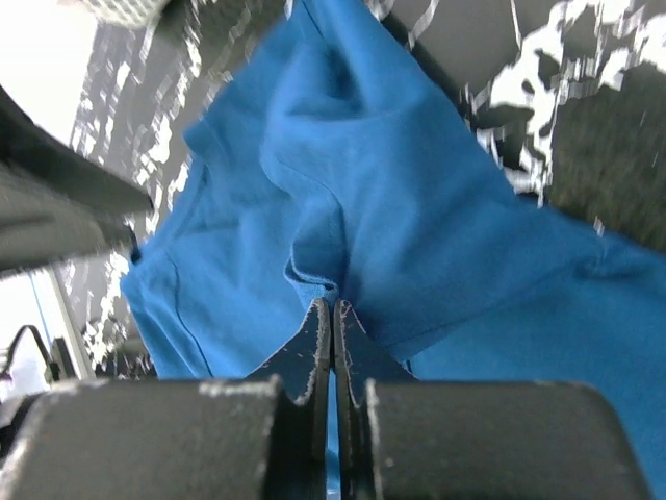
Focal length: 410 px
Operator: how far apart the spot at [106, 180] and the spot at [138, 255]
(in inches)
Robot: 6.2
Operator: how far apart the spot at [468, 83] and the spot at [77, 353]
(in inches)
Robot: 21.5
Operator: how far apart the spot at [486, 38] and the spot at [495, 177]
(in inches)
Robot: 2.5
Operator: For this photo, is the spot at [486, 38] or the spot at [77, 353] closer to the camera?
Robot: spot at [486, 38]
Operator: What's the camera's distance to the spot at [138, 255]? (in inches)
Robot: 15.0
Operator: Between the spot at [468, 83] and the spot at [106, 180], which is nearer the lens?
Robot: spot at [468, 83]
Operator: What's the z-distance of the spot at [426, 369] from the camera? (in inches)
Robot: 7.1
